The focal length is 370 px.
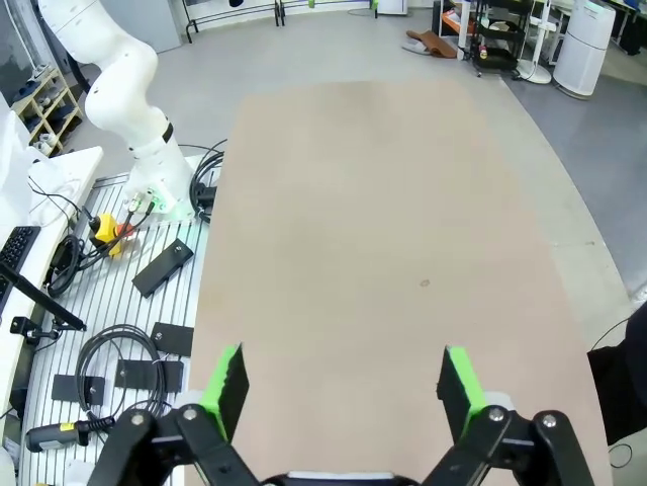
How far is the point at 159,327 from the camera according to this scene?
2.201 ft

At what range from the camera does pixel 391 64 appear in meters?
2.56

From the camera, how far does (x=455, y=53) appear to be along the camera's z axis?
256.6 centimetres

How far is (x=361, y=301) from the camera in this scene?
52.6cm

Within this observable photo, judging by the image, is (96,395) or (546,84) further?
(546,84)

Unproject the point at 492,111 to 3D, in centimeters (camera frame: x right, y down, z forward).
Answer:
(115.2, -95.6, 214.8)

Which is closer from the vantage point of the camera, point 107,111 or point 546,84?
point 107,111

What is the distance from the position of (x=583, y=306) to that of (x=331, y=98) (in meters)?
1.43

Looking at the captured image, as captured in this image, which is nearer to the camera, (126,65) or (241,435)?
(241,435)

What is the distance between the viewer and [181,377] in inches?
24.35

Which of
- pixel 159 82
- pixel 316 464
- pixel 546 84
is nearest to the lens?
pixel 316 464

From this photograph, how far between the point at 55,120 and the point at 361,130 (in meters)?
3.06

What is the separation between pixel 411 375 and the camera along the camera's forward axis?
45.6cm

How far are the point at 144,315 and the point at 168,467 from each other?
0.69 metres

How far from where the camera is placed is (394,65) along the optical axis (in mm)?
2541

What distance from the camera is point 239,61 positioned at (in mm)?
2808

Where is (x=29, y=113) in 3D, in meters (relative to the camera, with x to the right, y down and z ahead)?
(-2.400, -1.131, 2.082)

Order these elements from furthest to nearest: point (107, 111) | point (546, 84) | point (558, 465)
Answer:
point (546, 84) → point (107, 111) → point (558, 465)

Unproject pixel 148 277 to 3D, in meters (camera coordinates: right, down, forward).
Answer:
(-0.391, 0.057, 0.740)

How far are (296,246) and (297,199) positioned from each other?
0.10 m

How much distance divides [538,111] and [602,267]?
1300 millimetres

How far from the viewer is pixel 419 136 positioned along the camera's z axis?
0.72m

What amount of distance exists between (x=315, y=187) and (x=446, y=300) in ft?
1.02
